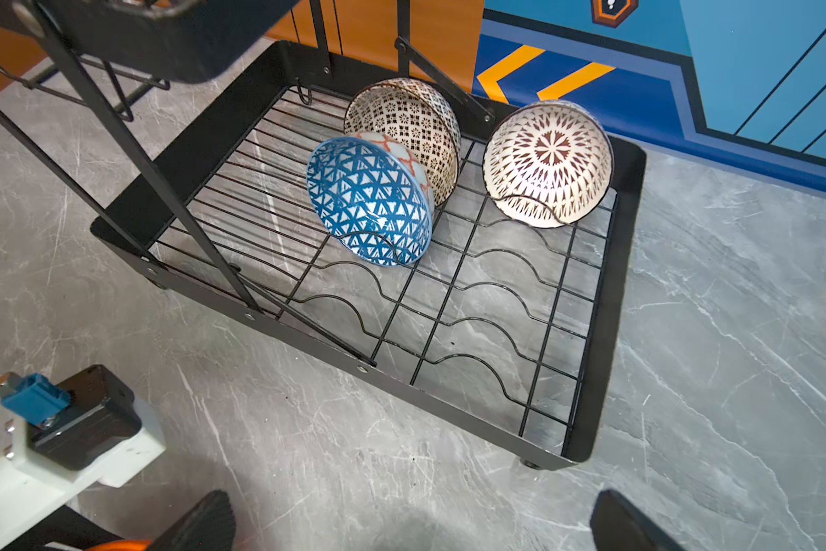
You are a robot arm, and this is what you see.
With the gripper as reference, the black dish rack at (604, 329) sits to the right.
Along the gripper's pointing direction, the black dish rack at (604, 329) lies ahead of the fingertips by 7.3 in.
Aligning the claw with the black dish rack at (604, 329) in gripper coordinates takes 5.7 in to the right and 2.1 in down.
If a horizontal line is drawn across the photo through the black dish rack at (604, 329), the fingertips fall below it.
